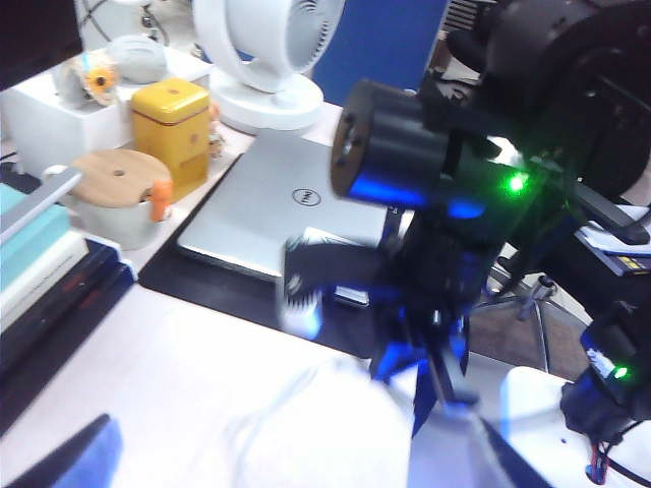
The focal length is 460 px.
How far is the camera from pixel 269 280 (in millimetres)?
525

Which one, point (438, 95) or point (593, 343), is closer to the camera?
point (438, 95)

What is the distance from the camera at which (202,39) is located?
2.305 feet

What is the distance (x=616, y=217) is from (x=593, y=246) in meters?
0.20

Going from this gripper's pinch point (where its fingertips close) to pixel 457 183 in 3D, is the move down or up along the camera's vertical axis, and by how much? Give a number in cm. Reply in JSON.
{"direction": "up", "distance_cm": 6.8}

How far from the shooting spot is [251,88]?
30.82 inches

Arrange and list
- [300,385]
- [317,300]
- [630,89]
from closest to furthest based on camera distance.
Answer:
[630,89] → [317,300] → [300,385]

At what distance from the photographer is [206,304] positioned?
1.610 ft

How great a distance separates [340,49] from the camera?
233.4cm

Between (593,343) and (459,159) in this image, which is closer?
(459,159)

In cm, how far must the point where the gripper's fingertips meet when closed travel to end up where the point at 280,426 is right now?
33.9

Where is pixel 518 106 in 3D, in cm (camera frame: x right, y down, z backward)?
(8.6, -6.5, -21.6)

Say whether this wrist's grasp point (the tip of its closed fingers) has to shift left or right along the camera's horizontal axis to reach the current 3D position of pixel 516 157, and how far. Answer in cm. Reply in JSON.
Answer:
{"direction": "right", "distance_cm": 9.6}

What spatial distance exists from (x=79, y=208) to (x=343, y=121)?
0.35 meters

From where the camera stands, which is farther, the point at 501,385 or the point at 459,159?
the point at 501,385

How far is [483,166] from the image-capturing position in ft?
0.72

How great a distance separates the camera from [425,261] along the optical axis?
0.27 metres

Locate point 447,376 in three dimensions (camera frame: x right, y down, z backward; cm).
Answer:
(6.0, 6.9, -24.4)

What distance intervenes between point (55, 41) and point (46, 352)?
285 millimetres

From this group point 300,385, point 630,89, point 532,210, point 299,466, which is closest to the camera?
point 630,89

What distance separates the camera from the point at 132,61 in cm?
56.6

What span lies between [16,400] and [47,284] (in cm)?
9.7

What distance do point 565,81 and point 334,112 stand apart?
0.73 metres

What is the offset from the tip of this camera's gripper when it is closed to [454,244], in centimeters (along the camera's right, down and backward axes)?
(7.5, -3.8, -15.8)

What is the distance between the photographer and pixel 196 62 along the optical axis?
665mm

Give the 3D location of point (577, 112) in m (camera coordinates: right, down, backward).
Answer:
(0.105, -0.058, -0.201)

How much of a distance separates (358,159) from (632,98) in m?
0.12
